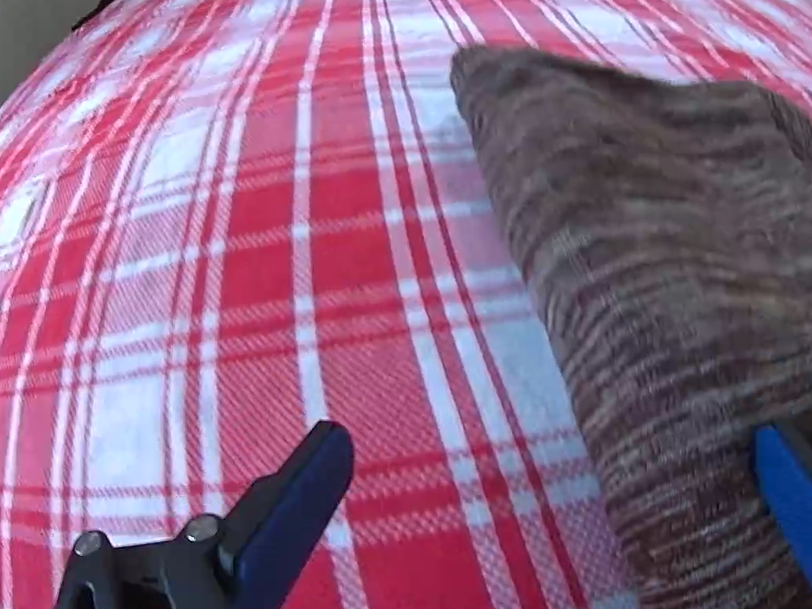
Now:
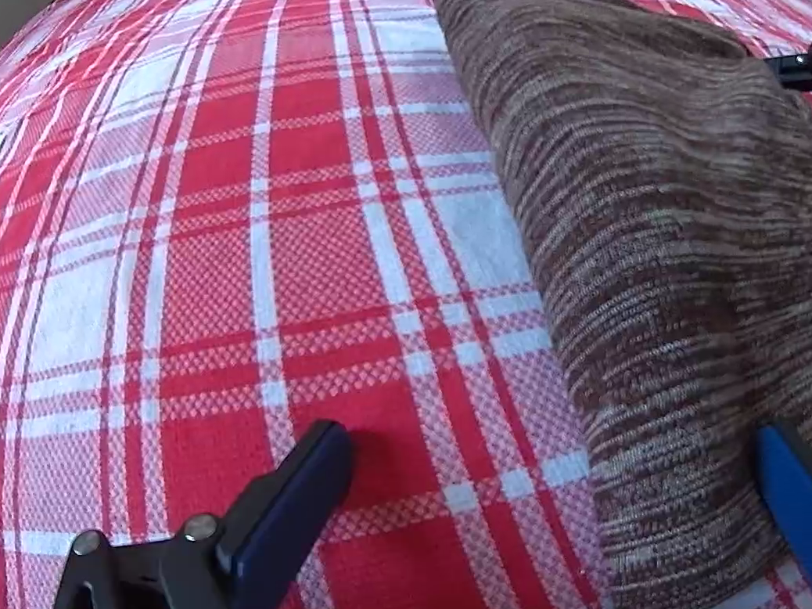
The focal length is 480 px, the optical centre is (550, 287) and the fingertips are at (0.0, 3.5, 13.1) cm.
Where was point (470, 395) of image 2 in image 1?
[526, 544]
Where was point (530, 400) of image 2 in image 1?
[581, 547]
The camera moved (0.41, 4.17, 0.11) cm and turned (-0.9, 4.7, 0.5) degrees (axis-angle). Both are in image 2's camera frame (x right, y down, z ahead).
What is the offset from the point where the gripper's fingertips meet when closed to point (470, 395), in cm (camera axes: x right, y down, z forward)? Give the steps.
Same point in image 1: (526, 544)
Lens distortion: too large to triangulate
Depth by eye ≈ 11.8 cm
Right of the camera = (x - centre x) * depth / focal length = (470 - 550) * 11.8 / 480 = -2.0 cm
Down from the camera = (y - centre y) * depth / focal length = (395 - 287) * 11.8 / 480 = 2.7 cm
From the fingertips = (right, down, depth) - fingertips = (-2.0, 2.7, 11.8) - (0.0, 3.5, 13.1) = (-2.0, -0.8, -1.3) cm
Is that point where the fingertips would close? maybe
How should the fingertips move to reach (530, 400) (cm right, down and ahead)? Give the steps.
Same point in image 1: (581, 547)
Lens distortion: too large to triangulate
Depth by eye ≈ 12.0 cm
Right of the camera = (x - centre x) * depth / focal length = (530 - 550) * 12.0 / 480 = -0.5 cm
Down from the camera = (y - centre y) * depth / focal length = (400 - 287) * 12.0 / 480 = 2.8 cm
From the fingertips = (right, down, depth) - fingertips = (-0.5, 2.8, 12.0) - (0.0, 3.5, 13.1) = (-0.5, -0.7, -1.1) cm
Is that point where the fingertips would close? yes
